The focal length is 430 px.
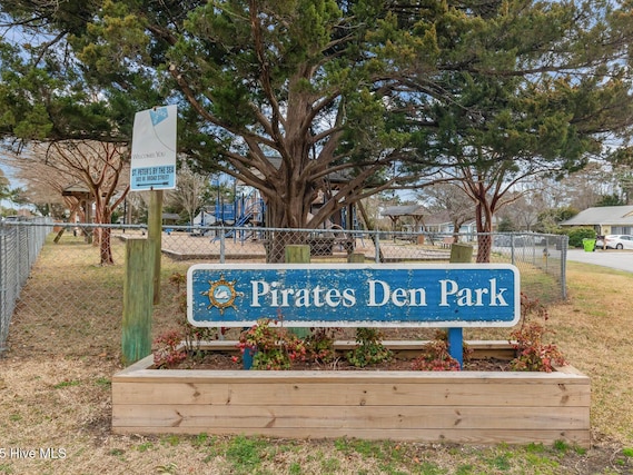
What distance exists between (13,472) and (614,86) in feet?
26.6

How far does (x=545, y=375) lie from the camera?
256 cm

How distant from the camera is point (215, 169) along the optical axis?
7.24 m

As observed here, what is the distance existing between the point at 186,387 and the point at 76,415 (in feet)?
3.15

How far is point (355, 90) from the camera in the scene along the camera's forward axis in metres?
5.45

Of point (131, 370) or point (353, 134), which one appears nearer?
point (131, 370)

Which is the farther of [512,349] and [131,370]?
[512,349]

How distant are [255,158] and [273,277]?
531 centimetres

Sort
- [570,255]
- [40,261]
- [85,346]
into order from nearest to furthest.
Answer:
[85,346] < [40,261] < [570,255]

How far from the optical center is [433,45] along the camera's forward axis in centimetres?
510

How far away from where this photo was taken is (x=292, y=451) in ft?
8.03

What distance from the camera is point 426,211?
120 ft

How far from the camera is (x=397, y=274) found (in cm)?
283

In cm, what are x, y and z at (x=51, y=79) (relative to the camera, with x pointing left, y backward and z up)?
(333, -541, 199)

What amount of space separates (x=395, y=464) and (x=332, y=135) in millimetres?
6600

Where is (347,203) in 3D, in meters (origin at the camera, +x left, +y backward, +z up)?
(-0.62, -8.46, 0.68)

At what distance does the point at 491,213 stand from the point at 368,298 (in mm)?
12173

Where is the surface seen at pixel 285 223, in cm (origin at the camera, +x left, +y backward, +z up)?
(58, -791, 27)

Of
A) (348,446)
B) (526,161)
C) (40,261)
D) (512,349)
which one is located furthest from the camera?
(40,261)

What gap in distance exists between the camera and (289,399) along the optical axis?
2.57m

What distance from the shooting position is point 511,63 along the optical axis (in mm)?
5605

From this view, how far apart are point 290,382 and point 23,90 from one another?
5141mm

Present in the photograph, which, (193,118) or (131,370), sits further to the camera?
(193,118)
